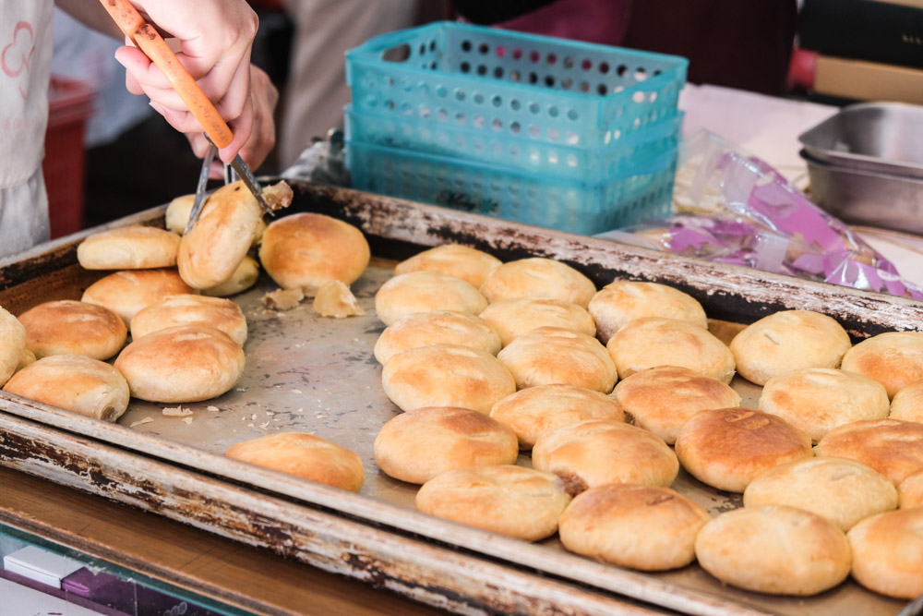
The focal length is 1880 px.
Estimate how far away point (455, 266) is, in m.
1.168
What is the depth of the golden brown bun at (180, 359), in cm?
102.3
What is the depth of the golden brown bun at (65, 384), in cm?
98.7
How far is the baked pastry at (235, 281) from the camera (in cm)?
117.2
